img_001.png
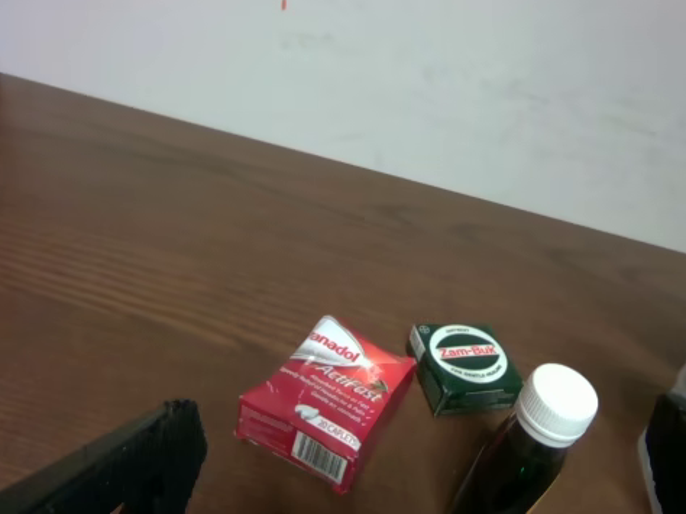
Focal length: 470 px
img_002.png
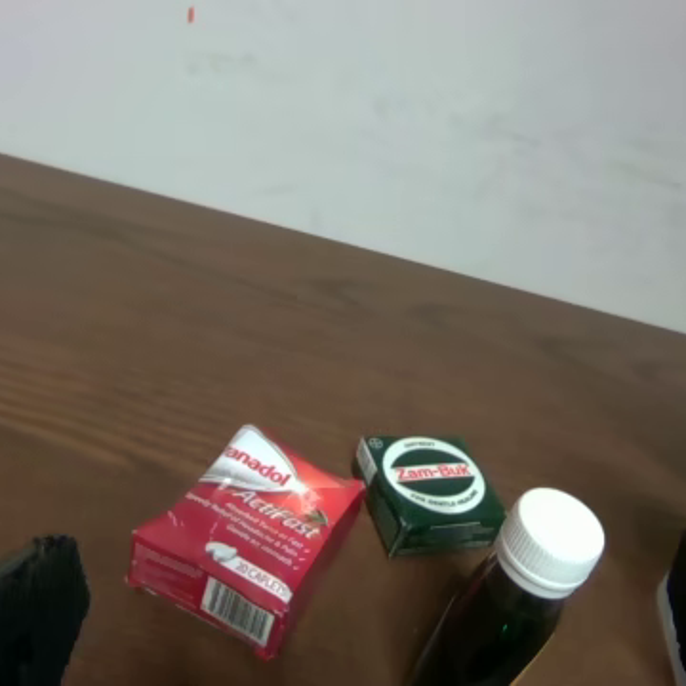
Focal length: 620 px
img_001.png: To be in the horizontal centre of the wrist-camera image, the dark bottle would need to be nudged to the left.
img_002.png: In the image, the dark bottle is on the right.
